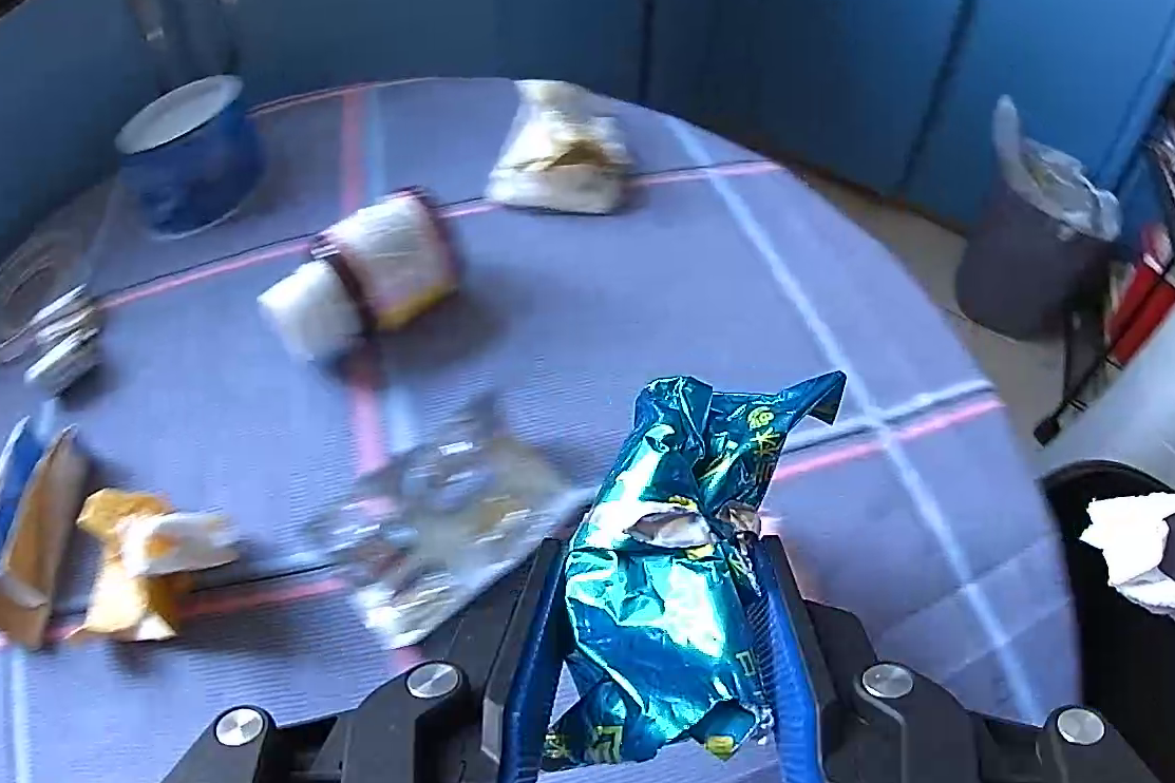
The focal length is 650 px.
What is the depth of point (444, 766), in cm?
6.4
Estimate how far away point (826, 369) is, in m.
0.242
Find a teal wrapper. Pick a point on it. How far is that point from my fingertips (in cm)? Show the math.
Where the fingertips would meet: at (658, 578), depth: about 13.1 cm
Teal wrapper: at (659, 588), depth: about 9.8 cm
Ahead = object depth - fingertip depth = 9.8 - 13.1 = -3.3 cm
Right of the fingertips: about 0.0 cm
Down from the fingertips: about -0.7 cm
Straight-line distance = sqrt(ahead^2 + right^2 + down^2) = sqrt((-3.3)^2 + 0.0^2 + (-0.7)^2) = 3.4 cm
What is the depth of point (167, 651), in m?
0.151
